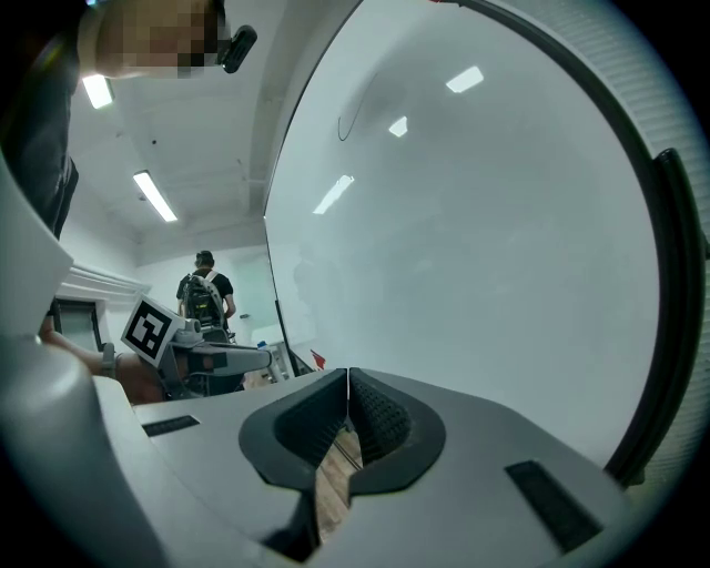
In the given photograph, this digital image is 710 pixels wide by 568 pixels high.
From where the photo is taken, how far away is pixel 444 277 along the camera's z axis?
0.500 feet

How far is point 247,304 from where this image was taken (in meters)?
3.01

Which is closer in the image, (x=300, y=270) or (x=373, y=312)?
(x=373, y=312)

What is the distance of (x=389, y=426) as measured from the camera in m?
0.06

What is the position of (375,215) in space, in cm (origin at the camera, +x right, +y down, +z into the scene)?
(2.8, -9.1, 21.3)

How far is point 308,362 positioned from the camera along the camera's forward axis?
0.64 m

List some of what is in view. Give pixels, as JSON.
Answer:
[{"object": "backpack", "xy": [204, 294]}]

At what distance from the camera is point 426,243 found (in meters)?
0.16

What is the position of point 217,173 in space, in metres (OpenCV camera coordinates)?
(-1.874, -1.520, 1.663)

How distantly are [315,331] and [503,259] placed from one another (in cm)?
47.5

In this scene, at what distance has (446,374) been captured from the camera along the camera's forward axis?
161 millimetres

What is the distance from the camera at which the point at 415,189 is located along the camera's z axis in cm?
15.7

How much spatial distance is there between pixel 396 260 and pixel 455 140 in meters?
0.14

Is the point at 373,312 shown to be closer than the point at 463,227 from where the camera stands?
No

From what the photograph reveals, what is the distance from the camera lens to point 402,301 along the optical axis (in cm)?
20.1

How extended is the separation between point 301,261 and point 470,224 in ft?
1.46

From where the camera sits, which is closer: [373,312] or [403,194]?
[403,194]

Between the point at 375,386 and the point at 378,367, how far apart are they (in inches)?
8.16
